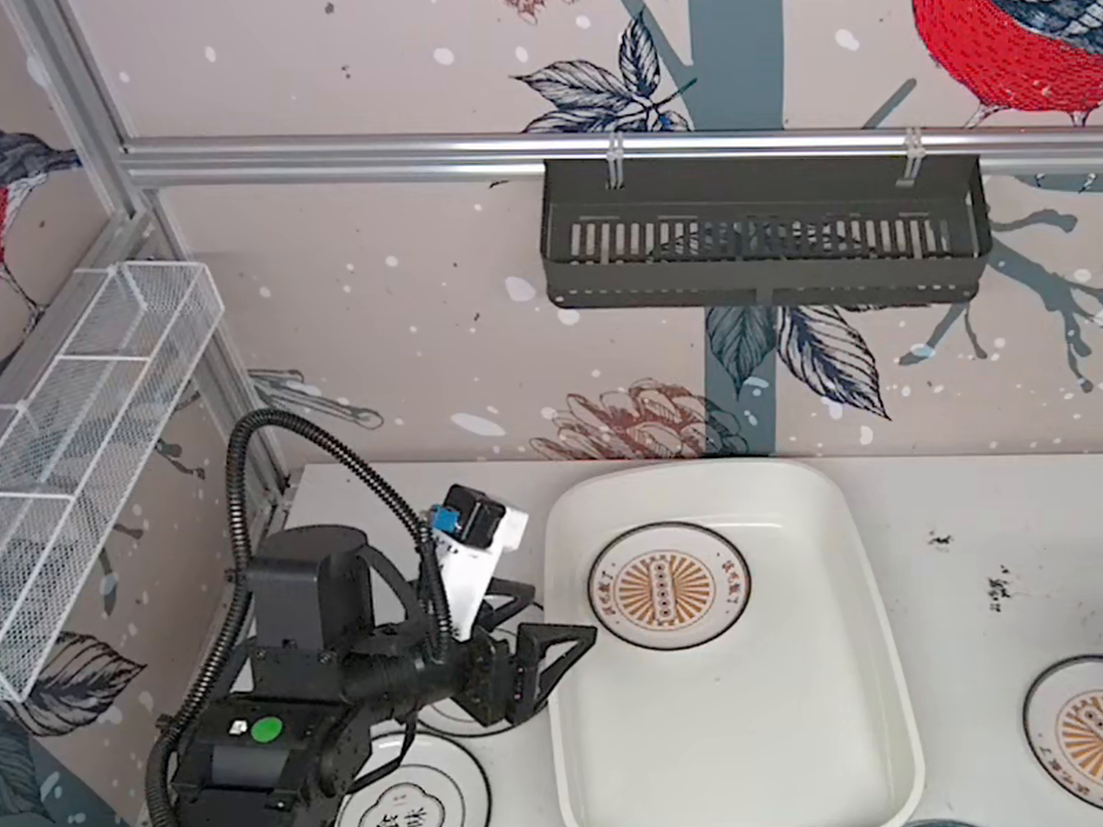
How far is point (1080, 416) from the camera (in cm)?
123.0
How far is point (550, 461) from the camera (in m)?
1.274
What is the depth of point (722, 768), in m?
0.960
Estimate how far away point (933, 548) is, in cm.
115.6
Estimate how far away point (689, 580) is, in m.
1.115
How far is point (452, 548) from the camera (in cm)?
62.4
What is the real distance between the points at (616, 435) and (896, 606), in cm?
40.6
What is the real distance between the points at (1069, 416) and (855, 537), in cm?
37.1
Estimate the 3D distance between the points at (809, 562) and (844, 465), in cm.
19.9
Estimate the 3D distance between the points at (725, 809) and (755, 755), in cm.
7.0
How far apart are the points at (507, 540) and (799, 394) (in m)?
0.640
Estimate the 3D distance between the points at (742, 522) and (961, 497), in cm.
26.7
